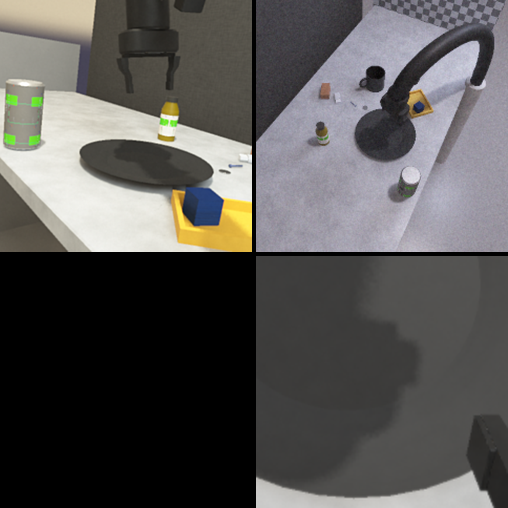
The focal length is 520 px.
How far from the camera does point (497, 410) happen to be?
0.28 metres

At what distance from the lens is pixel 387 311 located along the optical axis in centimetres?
26.4

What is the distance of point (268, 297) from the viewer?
10.31 inches

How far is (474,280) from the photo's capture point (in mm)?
256
